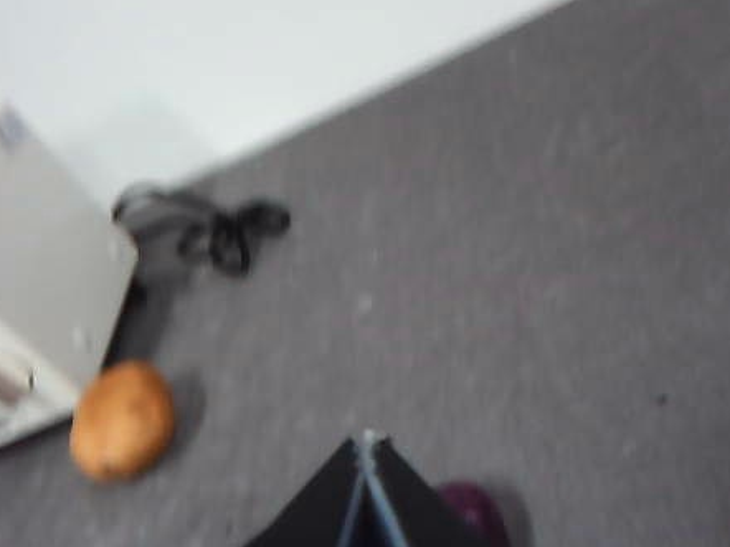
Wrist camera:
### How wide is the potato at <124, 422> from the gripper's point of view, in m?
0.063 m.

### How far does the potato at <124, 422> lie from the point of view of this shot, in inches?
18.6 in.

